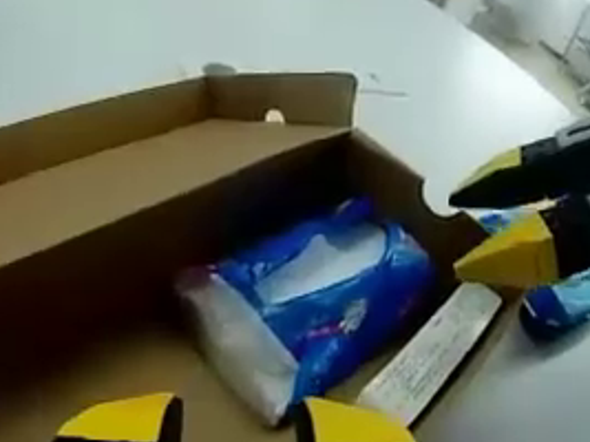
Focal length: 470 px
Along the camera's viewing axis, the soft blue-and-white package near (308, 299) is 23.5cm out.
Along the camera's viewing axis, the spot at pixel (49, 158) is 30.0cm out.
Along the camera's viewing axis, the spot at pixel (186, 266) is 25.6cm out.
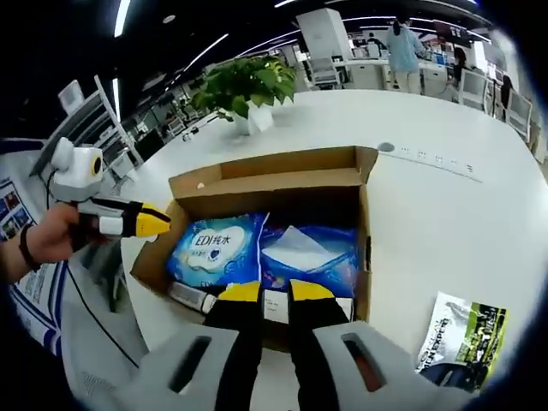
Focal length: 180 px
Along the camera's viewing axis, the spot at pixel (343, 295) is 12.9cm out.
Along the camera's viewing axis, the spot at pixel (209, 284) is 19.4cm out.
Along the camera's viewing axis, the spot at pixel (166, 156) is 97.6cm out.
